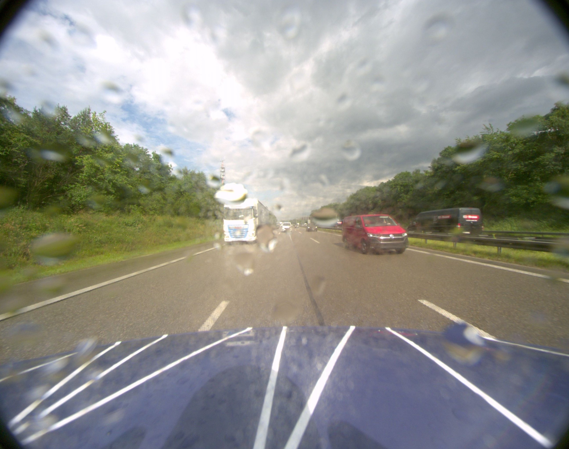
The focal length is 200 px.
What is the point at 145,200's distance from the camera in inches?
986

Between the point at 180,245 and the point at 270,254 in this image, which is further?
the point at 180,245

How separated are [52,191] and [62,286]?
1830 cm

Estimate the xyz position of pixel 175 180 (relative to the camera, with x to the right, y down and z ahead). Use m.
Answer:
(-23.38, -9.91, 42.61)

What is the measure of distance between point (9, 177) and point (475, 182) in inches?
2349

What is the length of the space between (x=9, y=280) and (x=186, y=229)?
1784 cm

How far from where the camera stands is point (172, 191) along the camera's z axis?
1466 inches

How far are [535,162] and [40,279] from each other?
170 feet

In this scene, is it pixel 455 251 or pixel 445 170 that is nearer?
pixel 455 251

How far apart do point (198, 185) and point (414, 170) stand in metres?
70.4

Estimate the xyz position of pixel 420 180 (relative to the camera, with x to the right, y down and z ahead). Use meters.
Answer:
(39.69, -13.58, 58.72)

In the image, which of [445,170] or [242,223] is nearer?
[242,223]

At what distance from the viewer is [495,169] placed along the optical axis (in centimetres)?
3298

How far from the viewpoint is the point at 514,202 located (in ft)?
97.4

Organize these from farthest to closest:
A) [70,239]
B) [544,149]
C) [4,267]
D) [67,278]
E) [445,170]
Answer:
[445,170] → [544,149] → [70,239] → [4,267] → [67,278]

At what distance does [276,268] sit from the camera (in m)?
7.56

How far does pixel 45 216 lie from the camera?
12.6 metres

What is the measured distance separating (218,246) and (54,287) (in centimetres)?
1046

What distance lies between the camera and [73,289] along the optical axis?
5.74 metres

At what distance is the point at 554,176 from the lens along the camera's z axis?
97.9 ft

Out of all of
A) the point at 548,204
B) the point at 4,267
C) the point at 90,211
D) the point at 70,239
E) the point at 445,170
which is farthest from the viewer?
the point at 445,170

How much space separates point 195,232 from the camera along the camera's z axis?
25.9 meters

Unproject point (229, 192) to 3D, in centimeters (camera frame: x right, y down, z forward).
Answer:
(-1638, -1004, 5791)
